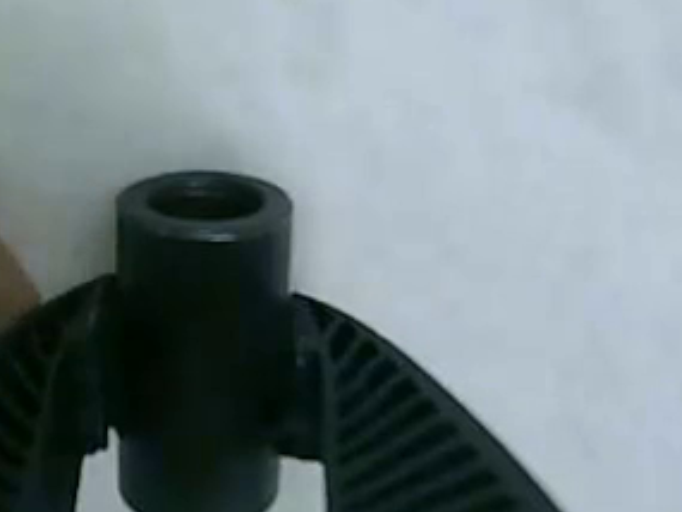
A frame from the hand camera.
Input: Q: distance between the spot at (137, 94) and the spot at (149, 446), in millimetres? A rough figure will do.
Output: 37 mm
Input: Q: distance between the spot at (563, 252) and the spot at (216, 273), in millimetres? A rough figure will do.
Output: 41 mm
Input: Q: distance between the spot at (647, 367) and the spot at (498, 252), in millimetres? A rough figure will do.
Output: 24 mm
